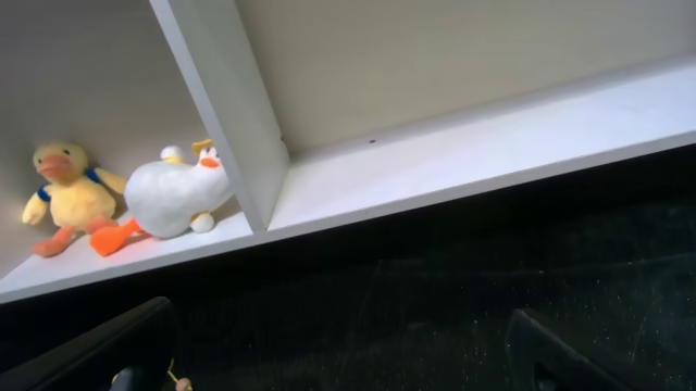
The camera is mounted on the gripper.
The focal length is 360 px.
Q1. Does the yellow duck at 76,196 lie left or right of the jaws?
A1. left

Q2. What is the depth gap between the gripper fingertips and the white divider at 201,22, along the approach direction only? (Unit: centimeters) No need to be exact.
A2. roughly 25 cm

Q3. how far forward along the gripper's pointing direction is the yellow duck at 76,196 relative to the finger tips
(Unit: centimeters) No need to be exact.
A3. roughly 28 cm

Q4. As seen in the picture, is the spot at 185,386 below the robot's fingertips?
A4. yes

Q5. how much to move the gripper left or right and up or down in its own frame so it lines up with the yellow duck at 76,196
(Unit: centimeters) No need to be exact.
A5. left 32 cm and down 12 cm

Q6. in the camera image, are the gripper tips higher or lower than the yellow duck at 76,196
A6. lower

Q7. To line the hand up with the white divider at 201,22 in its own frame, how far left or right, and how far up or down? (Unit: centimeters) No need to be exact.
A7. left 12 cm and up 6 cm

